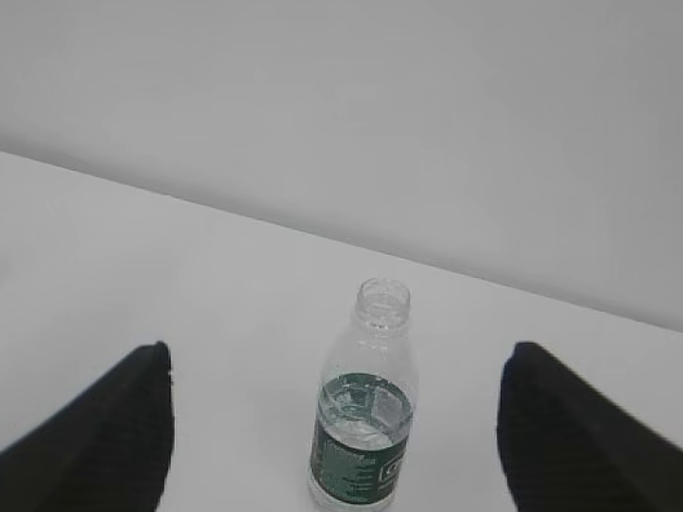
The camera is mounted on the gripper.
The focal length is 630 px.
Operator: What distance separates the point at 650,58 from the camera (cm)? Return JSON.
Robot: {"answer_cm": 49.6}
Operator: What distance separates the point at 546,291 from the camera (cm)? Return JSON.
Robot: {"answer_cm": 65.3}
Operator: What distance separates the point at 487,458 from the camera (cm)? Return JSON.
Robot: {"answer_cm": 47.7}
